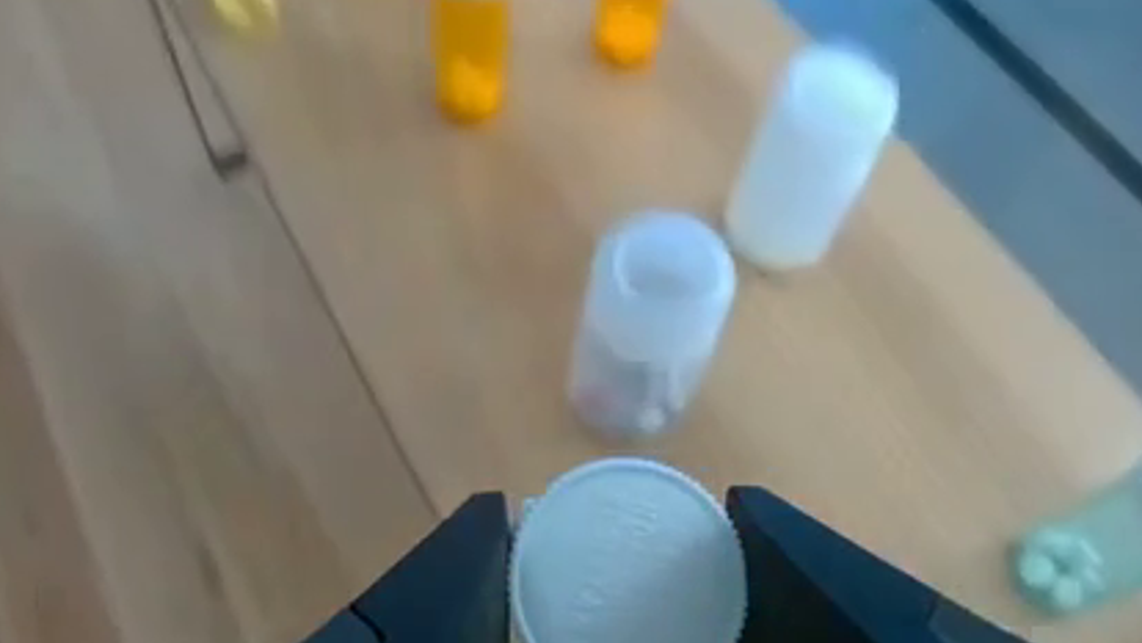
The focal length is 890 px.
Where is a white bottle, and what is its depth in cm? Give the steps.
Location: (834, 111)
Edges: (762, 267), (859, 53)
Apparent size = sqrt((859 - 762)^2 + (267 - 53)^2) = 235 px
Real size ≈ 6.5 cm
Distance from the camera = focal length * real size / apparent size = 890 * 6.5 / 235 = 24.6 cm
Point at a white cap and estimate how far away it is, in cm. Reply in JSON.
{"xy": [624, 553], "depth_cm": 9.8}
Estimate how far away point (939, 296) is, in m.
0.274
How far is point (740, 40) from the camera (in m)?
0.322
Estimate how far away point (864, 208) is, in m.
0.289
